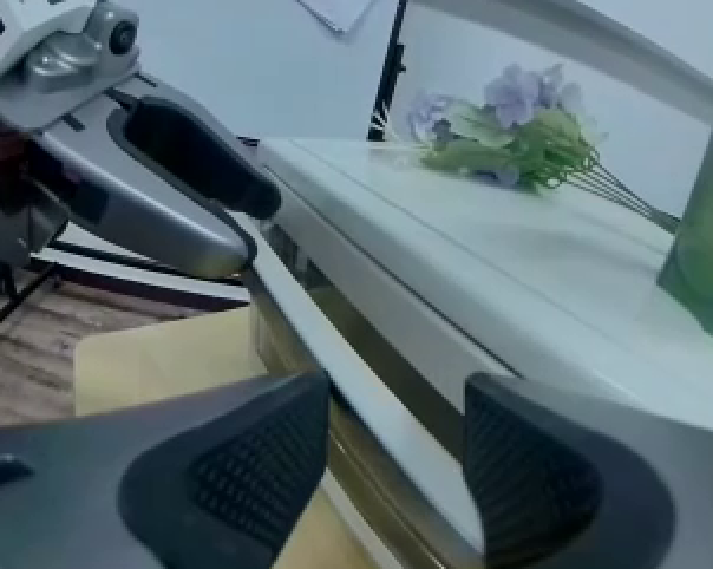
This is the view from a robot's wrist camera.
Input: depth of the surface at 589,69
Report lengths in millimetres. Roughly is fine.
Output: The photo places the surface at 589,69 at a depth of 1020 millimeters.
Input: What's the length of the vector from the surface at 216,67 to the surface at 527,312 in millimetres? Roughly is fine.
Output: The estimated distance from the surface at 527,312 to the surface at 216,67 is 922 millimeters.
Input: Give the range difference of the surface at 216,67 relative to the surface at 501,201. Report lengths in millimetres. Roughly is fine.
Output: Relative to the camera, the surface at 216,67 is deeper than the surface at 501,201 by 536 millimeters.
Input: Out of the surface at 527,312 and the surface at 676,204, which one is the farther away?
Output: Seen from the camera, of the surface at 527,312 and the surface at 676,204 the further one is the surface at 676,204.
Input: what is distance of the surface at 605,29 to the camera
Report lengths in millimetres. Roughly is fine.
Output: From the viewpoint of this photo, the surface at 605,29 is 890 millimeters away.
